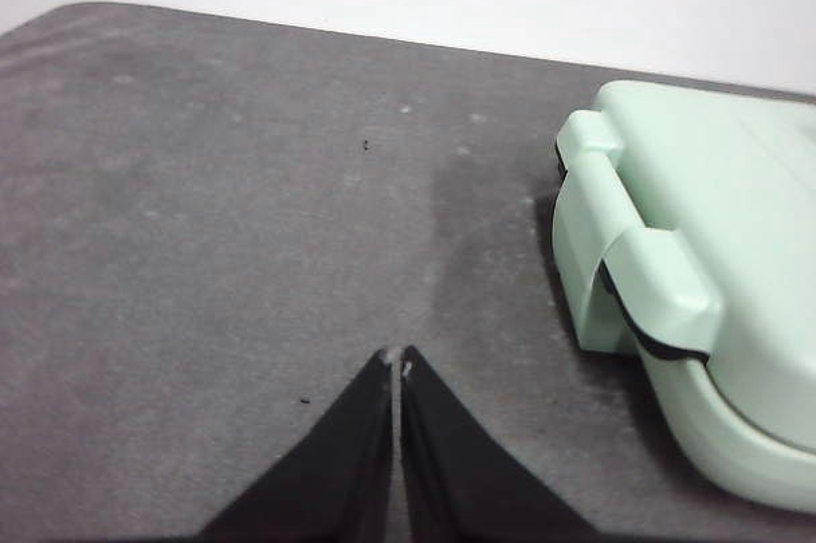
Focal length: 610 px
* **required lateral move for the flat green lidded griddle at pixel (709, 263):** Right
* **forward distance from the fingertips along the tool axis to the flat green lidded griddle at pixel (709, 263):** 10.3cm
